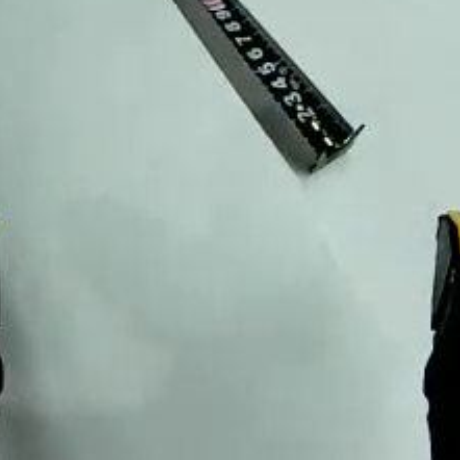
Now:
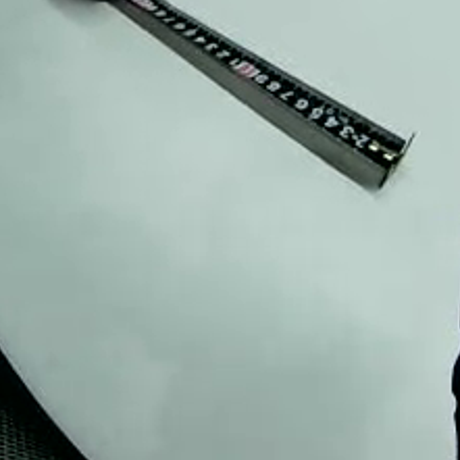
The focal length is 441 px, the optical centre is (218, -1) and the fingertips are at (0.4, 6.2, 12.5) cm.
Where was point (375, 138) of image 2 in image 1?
[320, 115]
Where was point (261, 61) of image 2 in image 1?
out of view
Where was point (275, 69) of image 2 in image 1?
[241, 8]
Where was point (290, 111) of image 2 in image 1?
[239, 58]
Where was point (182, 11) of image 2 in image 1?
out of view
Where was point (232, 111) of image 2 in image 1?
[184, 42]
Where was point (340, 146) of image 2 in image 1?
[279, 114]
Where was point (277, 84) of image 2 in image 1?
[238, 25]
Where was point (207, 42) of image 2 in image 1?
out of view
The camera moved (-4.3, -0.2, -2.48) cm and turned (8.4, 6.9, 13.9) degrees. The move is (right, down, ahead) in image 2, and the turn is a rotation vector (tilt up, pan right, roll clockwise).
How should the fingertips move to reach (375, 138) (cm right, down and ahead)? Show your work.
Same point in image 1: (320, 115)
Lens distortion: too large to triangulate
Depth by eye ≈ 21.2 cm
Right of the camera ≈ 8.2 cm
Down from the camera ≈ 7.2 cm
Offset = (right, down, depth) − fingertips = (8.2, 7.2, 21.2) − (0.4, 6.2, 12.5) = (7.8, 1.0, 8.7) cm
Is that point where the fingertips would close? no
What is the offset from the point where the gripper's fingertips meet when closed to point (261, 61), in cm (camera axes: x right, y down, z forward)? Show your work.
Same point in image 1: out of view, so can't triangulate
Depth by eye ≈ 26.3 cm
Right of the camera = (x − centre x) × depth / focal length = (261 − 218) × 26.3 / 441 = 2.6 cm
Down from the camera = (y − centre y) × depth / focal length = (61 − (-1)) × 26.3 / 441 = 3.7 cm
Offset = (right, down, depth) − fingertips = (2.6, 3.7, 26.3) − (0.4, 6.2, 12.5) = (2.2, -2.5, 13.8) cm
Is that point where the fingertips would close? no
